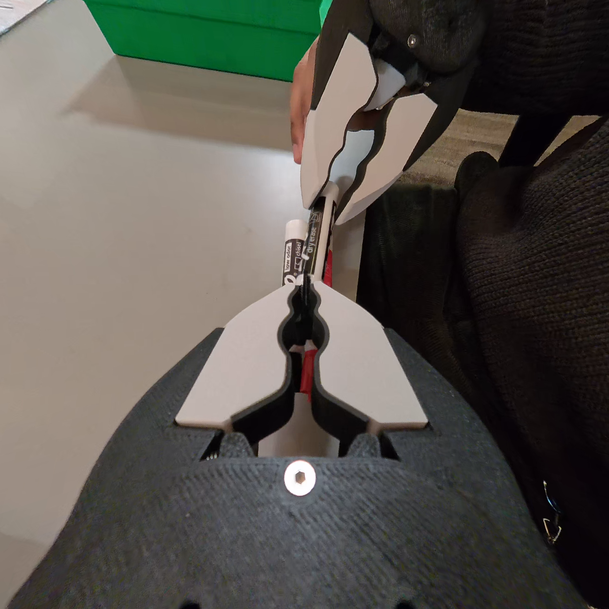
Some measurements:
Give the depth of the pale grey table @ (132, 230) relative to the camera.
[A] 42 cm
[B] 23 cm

[B] 23 cm

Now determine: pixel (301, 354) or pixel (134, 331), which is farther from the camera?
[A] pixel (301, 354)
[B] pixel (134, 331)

[B] pixel (134, 331)

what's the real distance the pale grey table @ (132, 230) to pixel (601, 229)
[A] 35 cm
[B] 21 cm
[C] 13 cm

[A] 35 cm

